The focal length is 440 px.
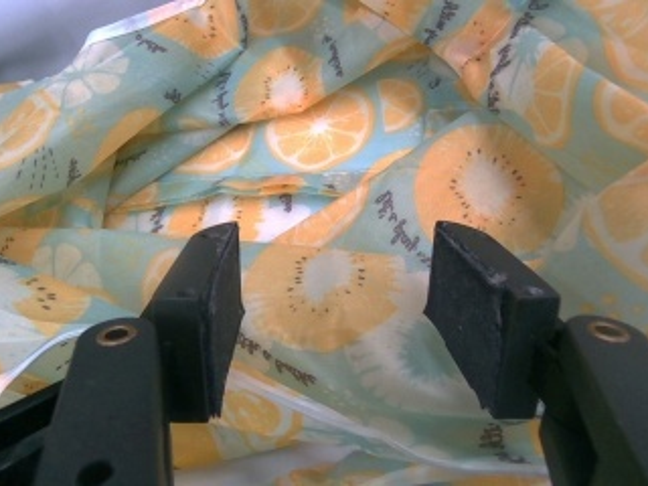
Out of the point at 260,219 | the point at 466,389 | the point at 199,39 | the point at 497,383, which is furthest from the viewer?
the point at 199,39

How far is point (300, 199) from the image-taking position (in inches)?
7.39

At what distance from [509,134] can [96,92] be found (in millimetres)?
174

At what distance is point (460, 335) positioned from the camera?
0.295ft

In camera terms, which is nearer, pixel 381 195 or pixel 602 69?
pixel 602 69

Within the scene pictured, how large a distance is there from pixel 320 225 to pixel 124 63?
128mm

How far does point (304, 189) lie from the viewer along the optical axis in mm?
186

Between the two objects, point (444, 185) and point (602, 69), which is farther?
point (444, 185)

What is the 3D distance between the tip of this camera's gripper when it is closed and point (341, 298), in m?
0.016

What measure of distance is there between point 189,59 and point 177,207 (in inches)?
3.00

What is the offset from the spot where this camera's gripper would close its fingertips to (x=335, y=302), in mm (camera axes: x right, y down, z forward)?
(-2, 9, 14)

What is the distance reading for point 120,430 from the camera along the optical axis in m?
0.052

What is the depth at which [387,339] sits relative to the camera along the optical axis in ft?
0.394

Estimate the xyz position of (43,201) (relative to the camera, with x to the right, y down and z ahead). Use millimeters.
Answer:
(-127, -19, 194)

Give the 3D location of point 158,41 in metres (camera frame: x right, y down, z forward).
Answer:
(-0.080, -0.098, 0.210)

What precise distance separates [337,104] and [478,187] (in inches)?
3.43

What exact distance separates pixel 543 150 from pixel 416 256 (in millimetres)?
49

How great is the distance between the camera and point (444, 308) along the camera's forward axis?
9.7 cm

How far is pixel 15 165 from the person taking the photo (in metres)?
0.173

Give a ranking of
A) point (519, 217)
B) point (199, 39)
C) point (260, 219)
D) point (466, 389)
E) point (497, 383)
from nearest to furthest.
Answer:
point (497, 383), point (466, 389), point (519, 217), point (260, 219), point (199, 39)

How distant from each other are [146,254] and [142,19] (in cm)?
13.4

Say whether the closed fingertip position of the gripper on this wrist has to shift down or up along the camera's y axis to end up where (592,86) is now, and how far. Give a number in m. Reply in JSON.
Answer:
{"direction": "up", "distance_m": 0.045}

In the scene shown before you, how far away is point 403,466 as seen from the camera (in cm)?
11.9

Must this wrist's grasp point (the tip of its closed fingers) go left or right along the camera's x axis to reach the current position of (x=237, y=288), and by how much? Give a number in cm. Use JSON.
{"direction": "left", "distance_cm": 2.6}

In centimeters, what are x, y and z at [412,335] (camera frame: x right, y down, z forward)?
(2.4, 2.5, 12.1)

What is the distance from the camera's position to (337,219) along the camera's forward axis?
0.161 m
